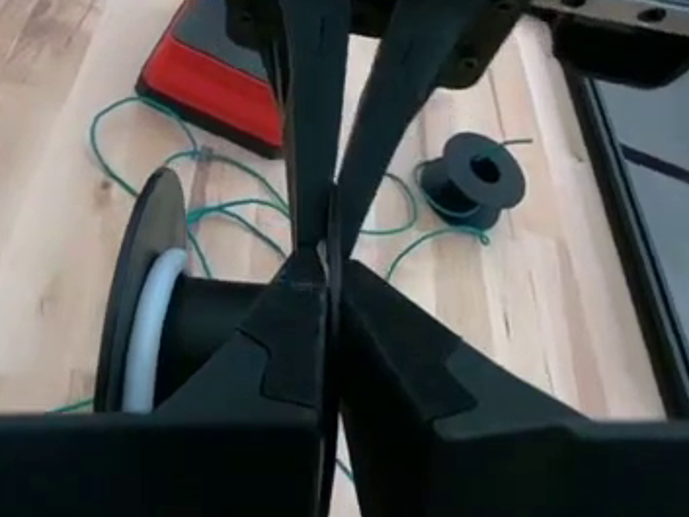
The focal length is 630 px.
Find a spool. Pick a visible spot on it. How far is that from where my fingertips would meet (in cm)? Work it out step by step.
Where the fingertips would meet: pixel (330, 280), depth ≈ 10.9 cm
Spool: pixel (471, 180), depth ≈ 44.8 cm
Ahead = object depth − fingertip depth = 44.8 − 10.9 = 33.9 cm
Right of the fingertips ≈ 13.4 cm
Down from the fingertips ≈ -1.3 cm
Distance = √(ahead² + right² + down²) = √(33.9² + 13.4² + (-1.3)²) = 36.5 cm
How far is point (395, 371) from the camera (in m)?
0.07
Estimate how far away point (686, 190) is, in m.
2.07
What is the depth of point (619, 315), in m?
0.48
